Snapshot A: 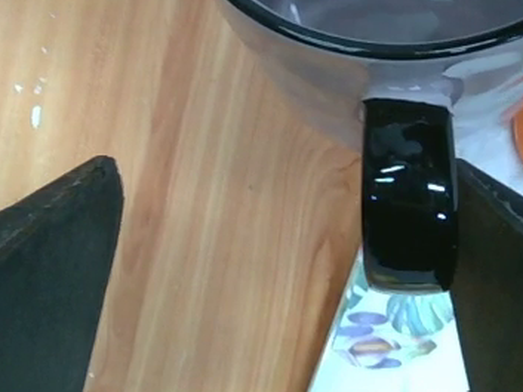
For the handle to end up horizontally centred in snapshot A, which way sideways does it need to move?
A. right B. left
B
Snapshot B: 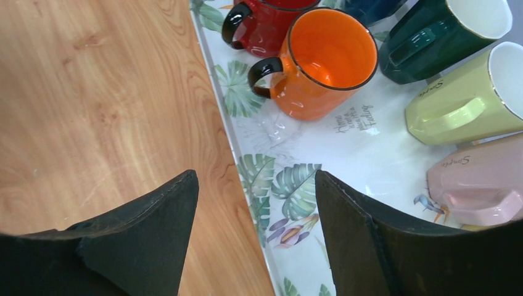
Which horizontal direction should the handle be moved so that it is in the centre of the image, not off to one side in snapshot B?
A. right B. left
B
